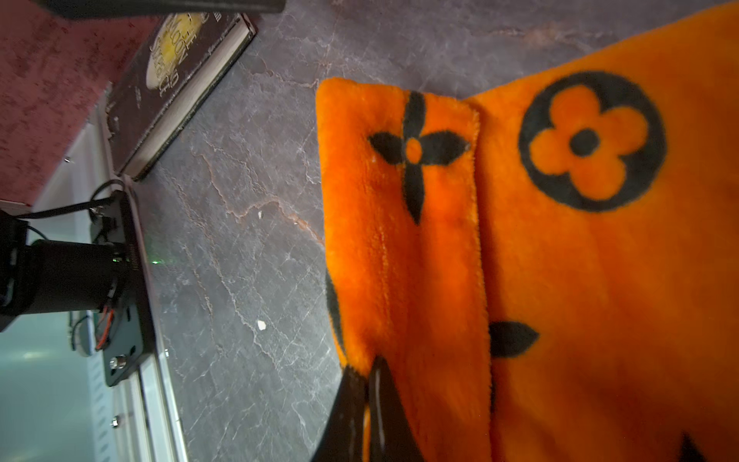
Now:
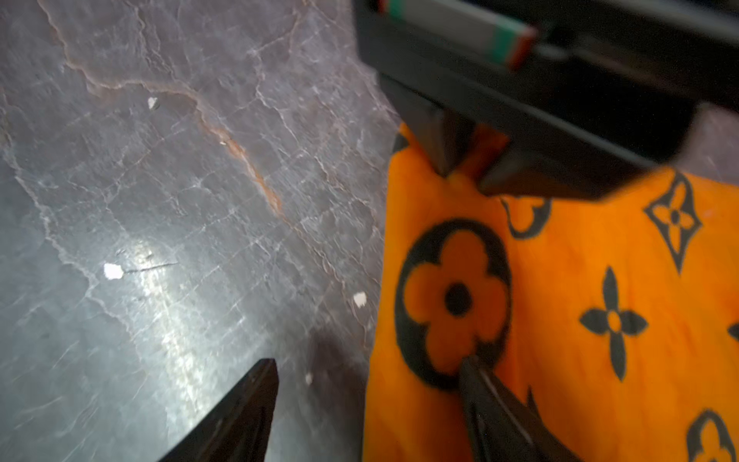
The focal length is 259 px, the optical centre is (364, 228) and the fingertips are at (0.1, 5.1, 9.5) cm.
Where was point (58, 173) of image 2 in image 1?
[234, 273]
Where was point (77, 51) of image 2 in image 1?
[229, 203]
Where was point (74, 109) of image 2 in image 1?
[233, 235]
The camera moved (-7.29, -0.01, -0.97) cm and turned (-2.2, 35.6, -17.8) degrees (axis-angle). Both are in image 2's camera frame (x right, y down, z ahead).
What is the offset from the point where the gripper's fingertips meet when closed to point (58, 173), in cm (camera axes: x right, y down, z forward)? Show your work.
Match in image 1: (234, 273)
Lens distortion: small
Corrected for the turn = (234, 273) rotated by (2.2, -35.6, 17.8) degrees = (-142, 177)
Disparity in x = -142 − 58 = -200 px
Pixels from centre = -142 − 364 = -506 px
Depth = (focal length × move right − pixels from centre × move ahead) ÷ disparity = (259 × (-7.29) − (-506) × (-0.97)) ÷ (-200) = (-1888.11 − 490.82) ÷ (-200) = -2378.93 ÷ (-200) = 11.9 cm
Right of the camera ≈ -14.1 cm
Down from the camera ≈ -2.3 cm
From the fingertips = (right, down, depth) − fingertips = (-14.1, -2.3, 11.9) − (0.1, 5.1, 9.5) = (-14.2, -7.4, 2.4) cm
Between the fingers? no
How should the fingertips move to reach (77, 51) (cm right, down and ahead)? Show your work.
Match in image 1: (229, 203)
Lens distortion: small
Corrected for the turn = (229, 203) rotated by (2.2, -35.6, 17.8) degrees = (-105, 46)
Disparity in x = -105 − 77 = -182 px
Pixels from centre = -105 − 364 = -469 px
Depth = (focal length × move right − pixels from centre × move ahead) ÷ disparity = (259 × (-7.29) − (-469) × (-0.97)) ÷ (-182) = (-1888.11 − 454.93) ÷ (-182) = -2343.04 ÷ (-182) = 12.9 cm
Right of the camera ≈ -14.4 cm
Down from the camera ≈ -8.2 cm
From the fingertips = (right, down, depth) − fingertips = (-14.4, -8.2, 12.9) − (0.1, 5.1, 9.5) = (-14.5, -13.3, 3.4) cm
Between the fingers? no
